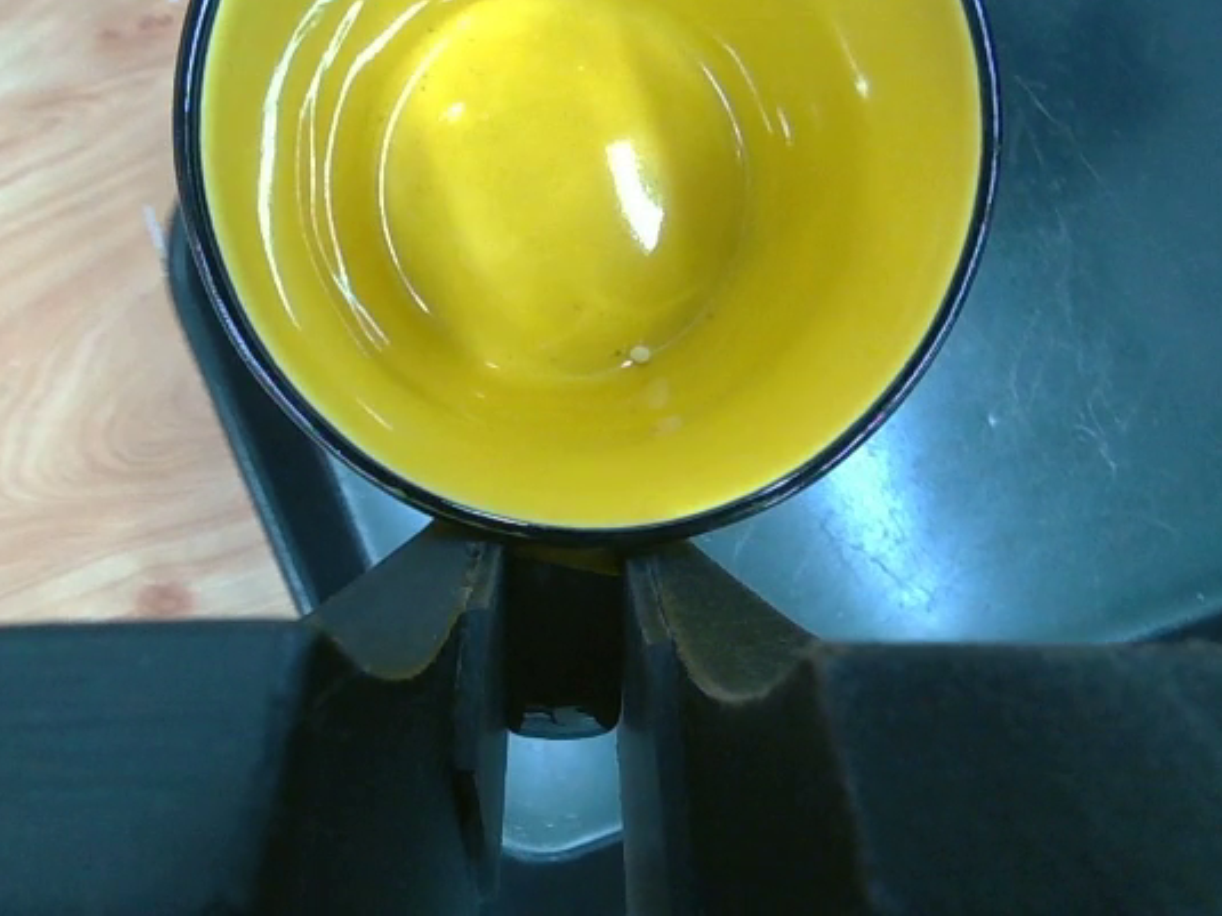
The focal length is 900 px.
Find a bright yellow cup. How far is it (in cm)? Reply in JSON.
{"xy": [590, 126], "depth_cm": 12.6}
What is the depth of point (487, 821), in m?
0.093
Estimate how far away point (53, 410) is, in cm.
25.6
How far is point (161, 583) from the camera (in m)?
0.259
